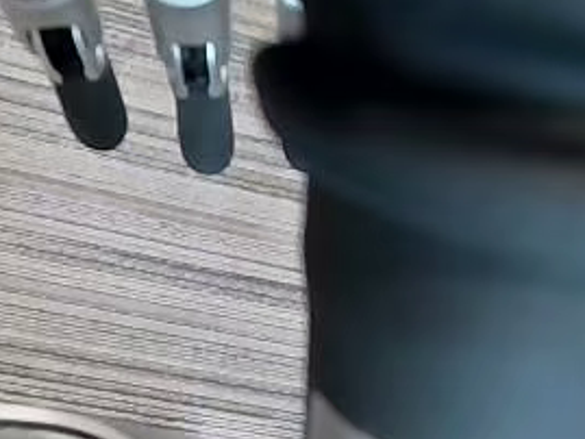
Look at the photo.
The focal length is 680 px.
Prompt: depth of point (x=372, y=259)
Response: About 6.2 cm

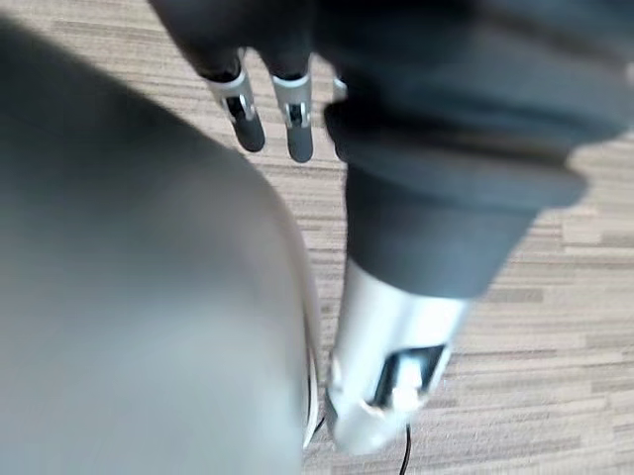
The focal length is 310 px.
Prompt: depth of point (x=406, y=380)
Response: About 8.2 cm

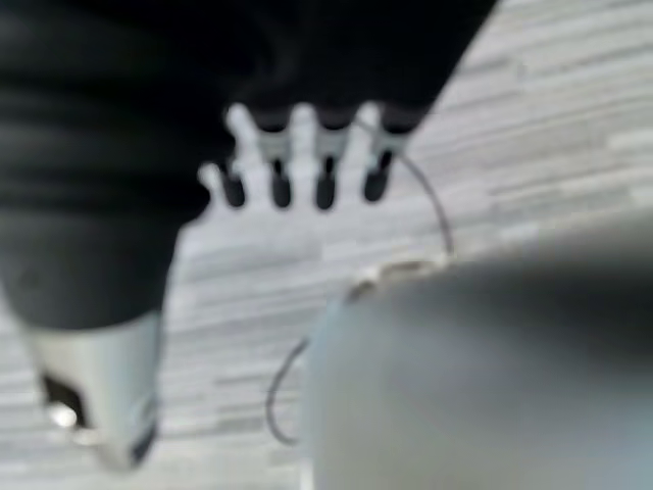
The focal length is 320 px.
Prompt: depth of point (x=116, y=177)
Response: About 6.3 cm

